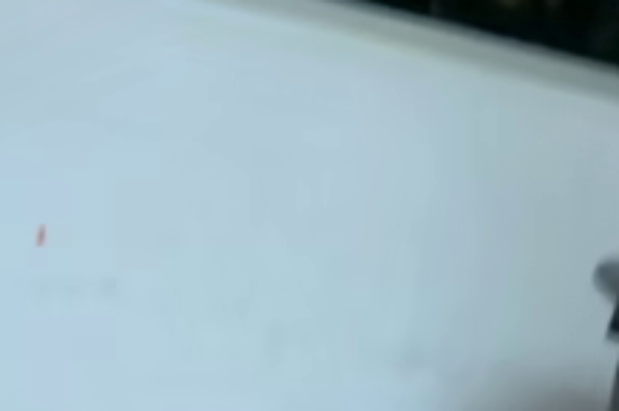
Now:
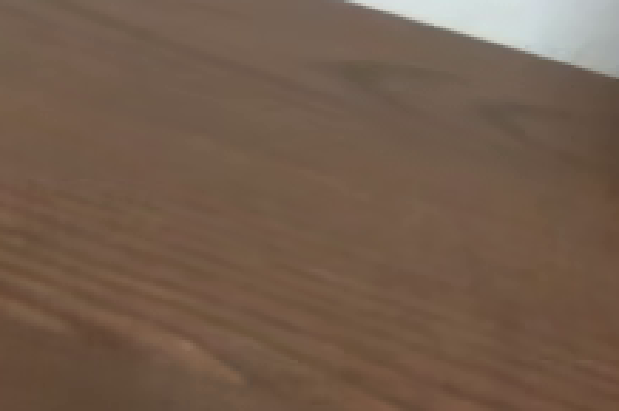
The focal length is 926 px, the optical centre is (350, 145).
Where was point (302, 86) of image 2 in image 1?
out of view
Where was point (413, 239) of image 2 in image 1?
out of view
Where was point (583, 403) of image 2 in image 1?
out of view
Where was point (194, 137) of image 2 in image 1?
out of view
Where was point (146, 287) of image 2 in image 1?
out of view
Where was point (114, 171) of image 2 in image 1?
out of view
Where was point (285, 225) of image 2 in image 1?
out of view
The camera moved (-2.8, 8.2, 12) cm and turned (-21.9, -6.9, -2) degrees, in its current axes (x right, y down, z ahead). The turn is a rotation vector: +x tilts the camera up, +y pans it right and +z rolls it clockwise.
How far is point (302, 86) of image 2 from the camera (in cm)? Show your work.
Same point in image 1: out of view, so can't triangulate
Depth by eye ≈ 50.8 cm
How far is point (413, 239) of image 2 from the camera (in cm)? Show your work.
Same point in image 1: out of view, so can't triangulate
Depth by eye ≈ 41.5 cm
